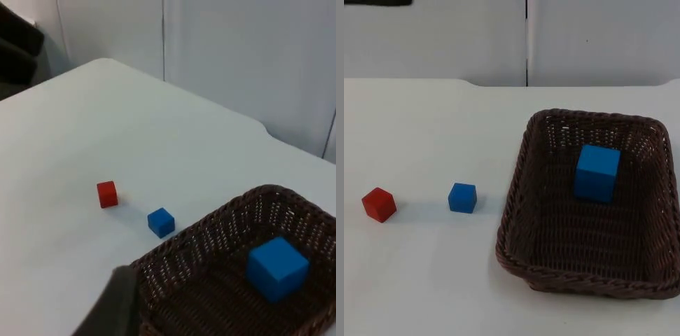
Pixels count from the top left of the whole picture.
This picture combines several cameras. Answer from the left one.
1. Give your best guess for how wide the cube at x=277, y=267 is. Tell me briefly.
Roughly 7.1 cm.
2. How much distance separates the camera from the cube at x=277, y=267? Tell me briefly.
Maybe 50.5 cm.
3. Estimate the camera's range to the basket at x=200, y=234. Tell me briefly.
Somewhere near 55.5 cm.
